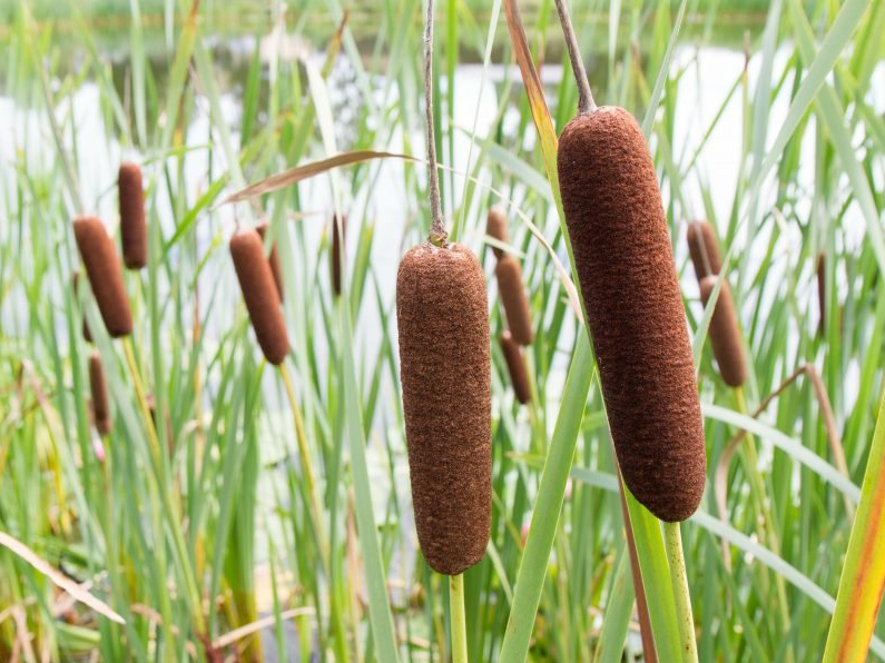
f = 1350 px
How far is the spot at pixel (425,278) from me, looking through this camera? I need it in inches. Approx. 18.2 inches.
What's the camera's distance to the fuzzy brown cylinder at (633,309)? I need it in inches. Approx. 17.5 inches.
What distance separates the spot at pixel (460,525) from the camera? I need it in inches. Approx. 19.6 inches.
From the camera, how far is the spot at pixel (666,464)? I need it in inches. Approx. 18.2 inches.
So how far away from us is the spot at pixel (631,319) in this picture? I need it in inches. Approx. 17.5 inches.
